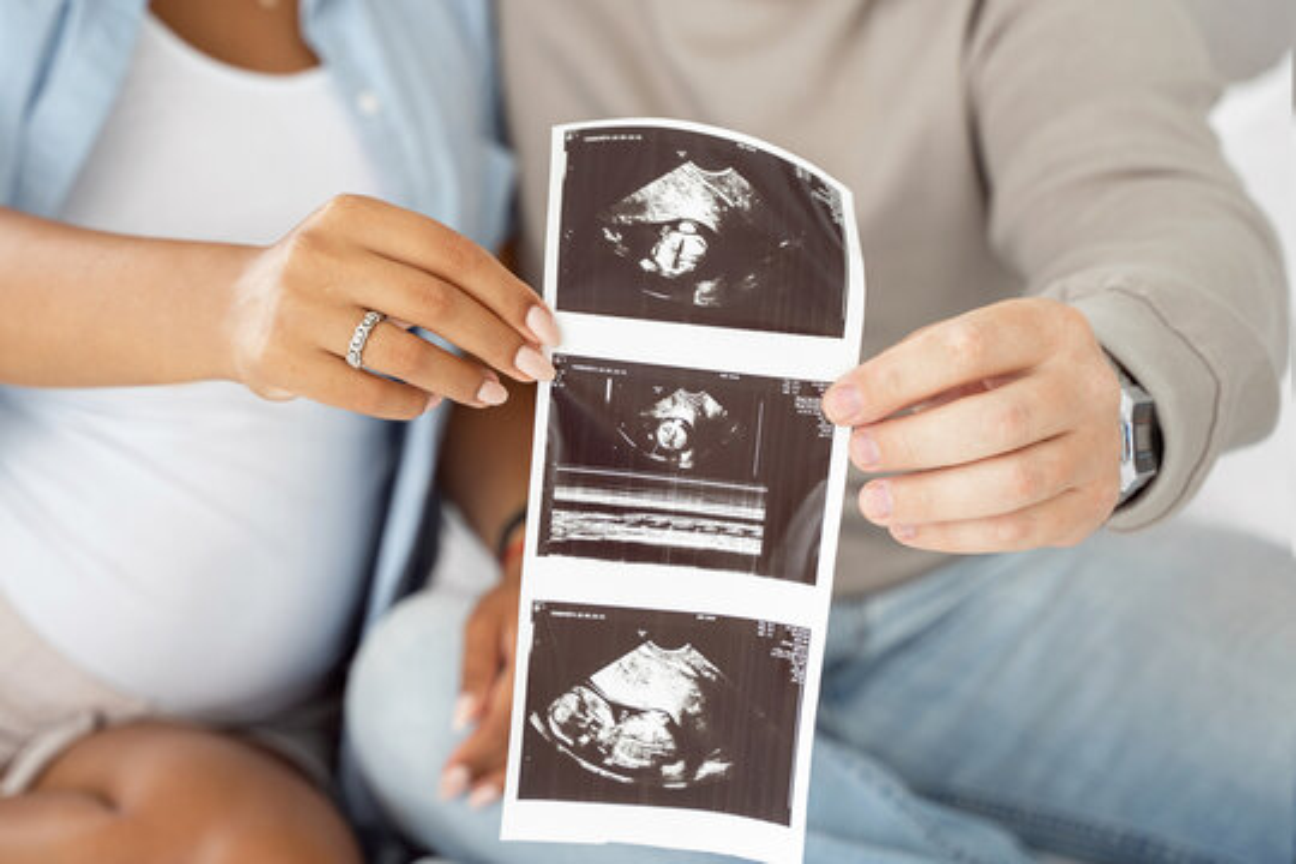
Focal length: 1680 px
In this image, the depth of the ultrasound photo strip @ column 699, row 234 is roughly 60 centimeters.
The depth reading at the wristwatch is 61 centimeters.
